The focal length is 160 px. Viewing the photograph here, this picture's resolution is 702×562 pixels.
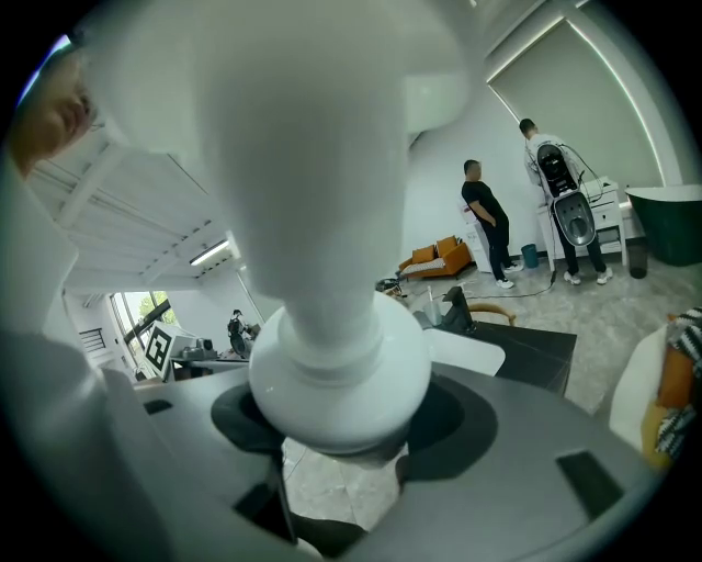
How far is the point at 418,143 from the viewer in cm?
271.7

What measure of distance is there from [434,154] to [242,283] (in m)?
5.612

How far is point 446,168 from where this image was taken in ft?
8.340

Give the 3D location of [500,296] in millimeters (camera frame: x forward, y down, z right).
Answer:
(1690, 233, 1960)

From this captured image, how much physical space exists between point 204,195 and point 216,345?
13.306 feet

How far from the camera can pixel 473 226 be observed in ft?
7.586

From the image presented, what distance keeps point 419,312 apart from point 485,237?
2406mm

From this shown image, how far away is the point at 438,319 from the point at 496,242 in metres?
1.977

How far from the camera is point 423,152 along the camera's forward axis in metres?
2.748

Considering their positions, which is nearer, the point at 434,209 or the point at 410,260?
the point at 434,209

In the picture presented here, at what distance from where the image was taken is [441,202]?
307.1 cm

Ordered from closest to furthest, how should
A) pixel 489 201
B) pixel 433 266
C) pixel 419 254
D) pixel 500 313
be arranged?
pixel 500 313, pixel 489 201, pixel 433 266, pixel 419 254

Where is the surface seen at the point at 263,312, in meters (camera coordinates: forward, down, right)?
(4.367, 0.954, -2.446)

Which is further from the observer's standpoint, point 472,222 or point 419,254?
point 419,254

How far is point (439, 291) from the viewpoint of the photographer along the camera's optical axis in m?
2.898

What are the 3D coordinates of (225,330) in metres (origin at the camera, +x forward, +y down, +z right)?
(3.896, 1.464, -3.486)

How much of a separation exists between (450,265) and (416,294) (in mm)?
934

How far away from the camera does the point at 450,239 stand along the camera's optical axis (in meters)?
3.185

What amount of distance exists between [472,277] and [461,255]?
0.584m

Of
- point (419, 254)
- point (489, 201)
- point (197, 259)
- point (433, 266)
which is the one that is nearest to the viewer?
point (489, 201)

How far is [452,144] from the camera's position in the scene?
2.156 metres

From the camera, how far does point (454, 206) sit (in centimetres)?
284.4
